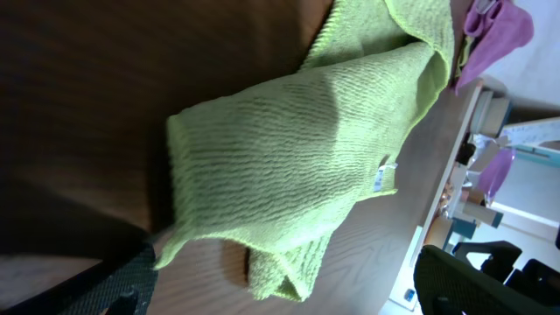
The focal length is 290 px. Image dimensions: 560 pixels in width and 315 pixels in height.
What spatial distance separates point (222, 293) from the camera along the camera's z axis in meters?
0.15

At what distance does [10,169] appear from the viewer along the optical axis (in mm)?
62

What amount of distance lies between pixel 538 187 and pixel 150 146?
3.18 meters

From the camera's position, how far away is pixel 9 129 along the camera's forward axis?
0.196 ft

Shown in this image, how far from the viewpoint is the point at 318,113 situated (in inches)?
4.53

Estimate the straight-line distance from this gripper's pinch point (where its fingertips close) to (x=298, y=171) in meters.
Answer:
0.03

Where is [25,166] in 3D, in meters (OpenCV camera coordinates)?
(-0.059, 0.002, 0.064)

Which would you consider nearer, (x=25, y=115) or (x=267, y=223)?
(x=25, y=115)

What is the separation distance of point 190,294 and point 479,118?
132.2 cm

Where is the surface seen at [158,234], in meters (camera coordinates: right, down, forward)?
(-0.044, 0.027, 0.101)

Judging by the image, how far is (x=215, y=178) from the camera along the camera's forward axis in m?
0.08

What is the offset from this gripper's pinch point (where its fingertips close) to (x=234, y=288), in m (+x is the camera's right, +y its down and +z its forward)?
(-0.026, 0.038, 0.061)

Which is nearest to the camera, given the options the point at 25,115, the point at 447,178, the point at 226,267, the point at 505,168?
the point at 25,115

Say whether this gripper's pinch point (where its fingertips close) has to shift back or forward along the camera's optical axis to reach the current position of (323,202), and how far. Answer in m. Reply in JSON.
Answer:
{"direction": "forward", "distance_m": 0.034}

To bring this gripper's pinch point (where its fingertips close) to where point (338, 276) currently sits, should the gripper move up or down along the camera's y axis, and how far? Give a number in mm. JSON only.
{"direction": "down", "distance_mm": 103}

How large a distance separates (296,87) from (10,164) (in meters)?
0.08

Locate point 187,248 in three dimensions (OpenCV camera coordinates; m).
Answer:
(-0.039, 0.037, 0.116)

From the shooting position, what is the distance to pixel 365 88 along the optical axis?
0.14 metres

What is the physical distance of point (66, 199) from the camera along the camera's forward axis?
0.240ft

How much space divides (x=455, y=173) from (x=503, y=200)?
6.036 feet

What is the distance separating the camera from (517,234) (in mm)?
2552

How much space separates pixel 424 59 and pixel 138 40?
7.52 inches

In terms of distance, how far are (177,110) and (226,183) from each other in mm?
29

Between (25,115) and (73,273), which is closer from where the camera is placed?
(25,115)

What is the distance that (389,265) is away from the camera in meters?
0.67

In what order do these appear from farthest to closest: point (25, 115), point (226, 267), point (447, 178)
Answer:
point (447, 178)
point (226, 267)
point (25, 115)

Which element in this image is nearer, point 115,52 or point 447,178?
point 115,52
